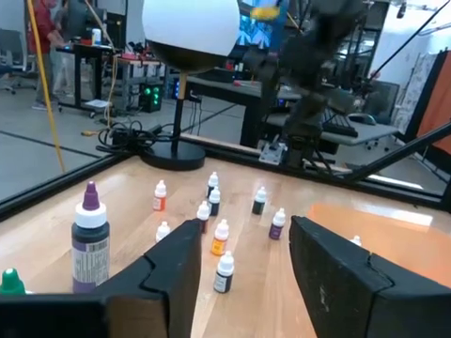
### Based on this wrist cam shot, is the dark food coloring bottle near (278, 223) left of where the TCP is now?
No.

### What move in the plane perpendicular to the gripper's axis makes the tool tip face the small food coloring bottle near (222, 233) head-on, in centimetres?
Left 0.2 centimetres and down 15.4 centimetres.

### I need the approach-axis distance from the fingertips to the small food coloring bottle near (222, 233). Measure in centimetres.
Approx. 24.9 centimetres.

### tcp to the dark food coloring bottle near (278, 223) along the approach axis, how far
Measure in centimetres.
Approx. 30.5 centimetres.

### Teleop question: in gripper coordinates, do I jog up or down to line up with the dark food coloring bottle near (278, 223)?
Down.

